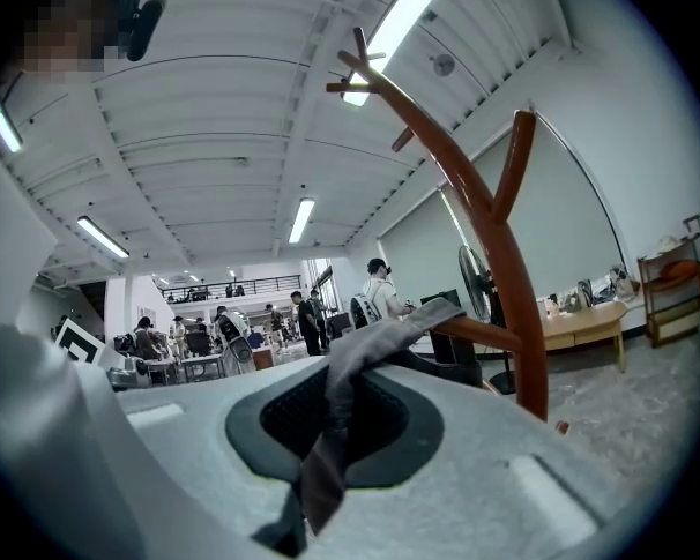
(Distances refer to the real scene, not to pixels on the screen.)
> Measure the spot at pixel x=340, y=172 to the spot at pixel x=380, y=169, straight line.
59.3 cm.
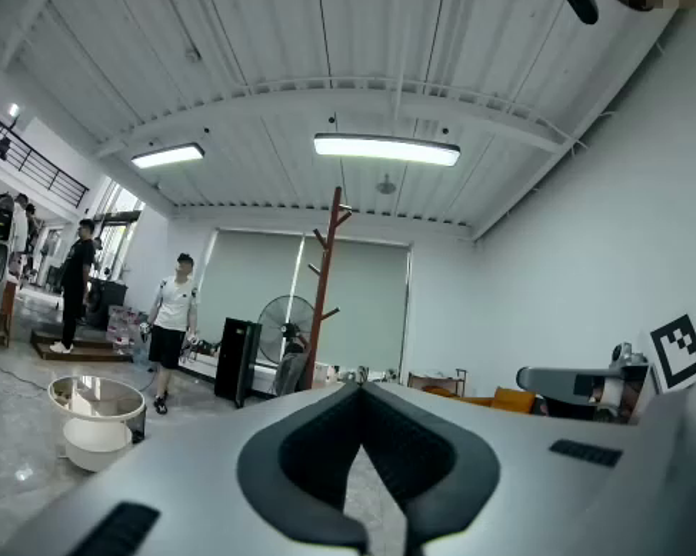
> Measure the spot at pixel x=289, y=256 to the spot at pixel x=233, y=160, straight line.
162.5 cm.
